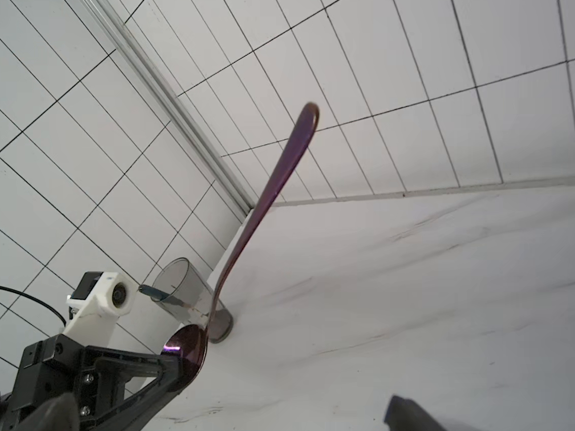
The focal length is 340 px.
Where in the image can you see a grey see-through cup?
[184,287]

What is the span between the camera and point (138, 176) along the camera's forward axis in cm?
66.1

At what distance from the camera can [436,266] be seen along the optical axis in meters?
0.476

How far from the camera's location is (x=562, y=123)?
0.450m

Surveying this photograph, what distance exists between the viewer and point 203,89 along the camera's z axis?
25.89 inches

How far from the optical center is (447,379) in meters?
0.378

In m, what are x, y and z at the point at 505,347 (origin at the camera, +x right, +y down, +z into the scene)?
(0.210, 0.122, 0.375)

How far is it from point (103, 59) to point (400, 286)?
64.1cm

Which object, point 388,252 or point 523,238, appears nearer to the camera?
point 523,238

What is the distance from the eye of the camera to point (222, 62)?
590 mm

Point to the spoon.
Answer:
[262, 214]

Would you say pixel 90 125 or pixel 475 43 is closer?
pixel 475 43

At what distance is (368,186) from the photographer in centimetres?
64.7

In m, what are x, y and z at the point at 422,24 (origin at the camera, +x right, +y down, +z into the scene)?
(0.150, -0.206, 0.430)

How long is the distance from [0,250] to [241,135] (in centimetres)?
47.6

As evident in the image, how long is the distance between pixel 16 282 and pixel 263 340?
0.413 metres

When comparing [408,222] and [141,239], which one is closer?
[408,222]

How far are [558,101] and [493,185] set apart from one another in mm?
122

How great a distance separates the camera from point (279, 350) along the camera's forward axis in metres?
0.505
